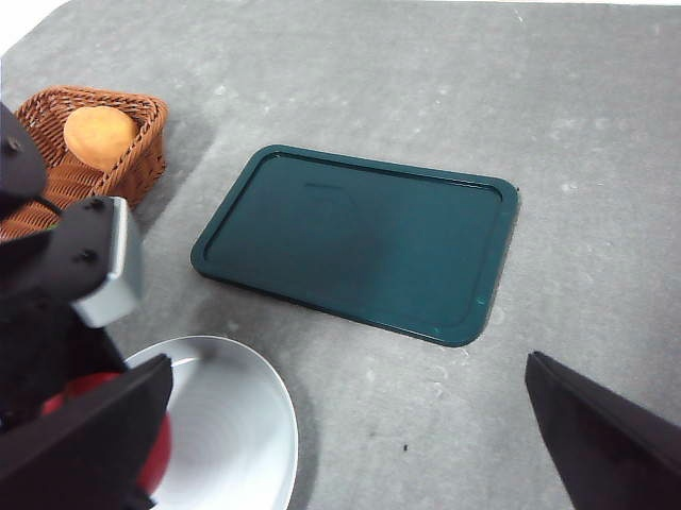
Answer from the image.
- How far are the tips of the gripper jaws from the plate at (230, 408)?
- 26.5 cm.
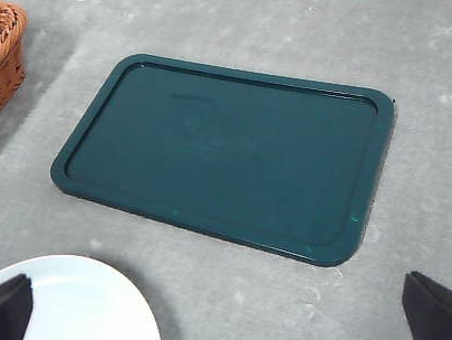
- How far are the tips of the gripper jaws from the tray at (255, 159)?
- 29.6 cm.
